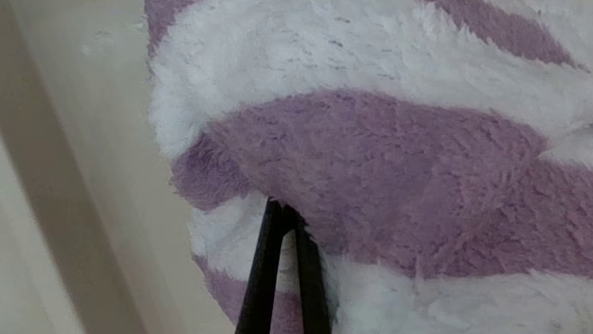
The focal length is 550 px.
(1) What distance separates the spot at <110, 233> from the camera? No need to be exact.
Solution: 313 mm
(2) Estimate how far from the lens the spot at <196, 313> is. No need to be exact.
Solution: 314 mm
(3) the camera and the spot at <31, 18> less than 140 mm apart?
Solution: no
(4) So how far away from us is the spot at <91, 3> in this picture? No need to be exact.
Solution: 304 mm
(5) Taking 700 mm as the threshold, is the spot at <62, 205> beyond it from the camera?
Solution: no
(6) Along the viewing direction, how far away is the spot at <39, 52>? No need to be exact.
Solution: 308 mm
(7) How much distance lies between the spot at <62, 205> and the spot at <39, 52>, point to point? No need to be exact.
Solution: 87 mm
